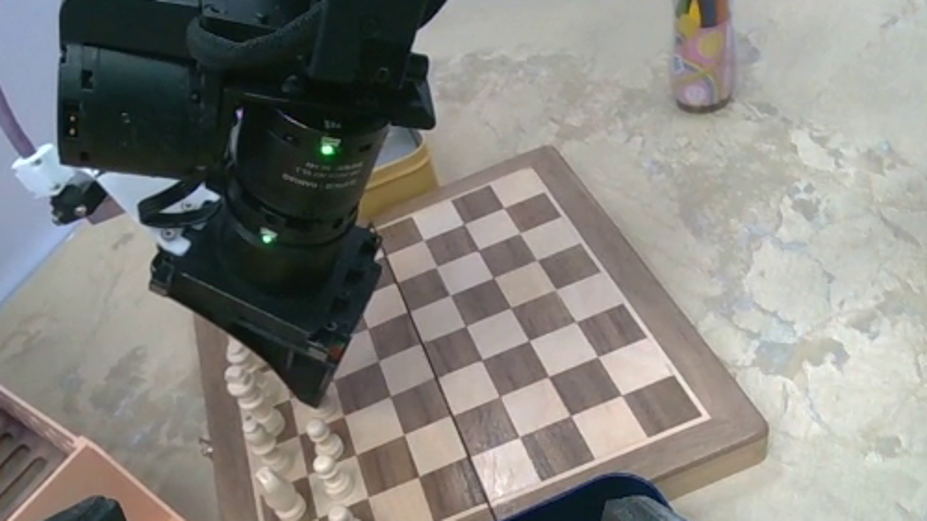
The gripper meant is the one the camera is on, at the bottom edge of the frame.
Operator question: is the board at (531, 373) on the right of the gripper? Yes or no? Yes.
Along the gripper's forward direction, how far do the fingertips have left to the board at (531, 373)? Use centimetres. 22.8 cm in the pointing direction.
